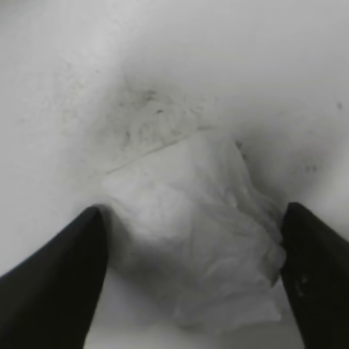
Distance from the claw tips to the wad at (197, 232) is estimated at two centimetres.
